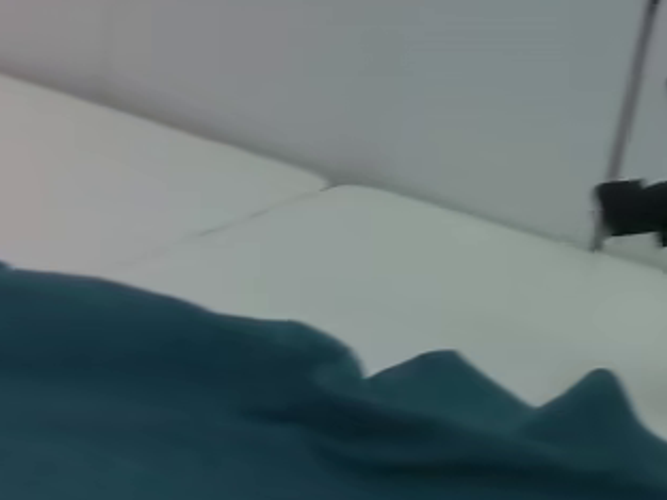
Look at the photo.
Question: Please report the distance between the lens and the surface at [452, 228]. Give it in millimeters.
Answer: It's 807 mm away.

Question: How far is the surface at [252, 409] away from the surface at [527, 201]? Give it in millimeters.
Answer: It comes to 369 mm.

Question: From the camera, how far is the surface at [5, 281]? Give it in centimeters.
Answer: Depth: 53.5 cm.

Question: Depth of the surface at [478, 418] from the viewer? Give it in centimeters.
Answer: Estimated at 51.9 cm.

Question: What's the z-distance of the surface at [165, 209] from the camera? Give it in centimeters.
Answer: I'd estimate 74.1 cm.

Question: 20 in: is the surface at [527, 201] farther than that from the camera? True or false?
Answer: true

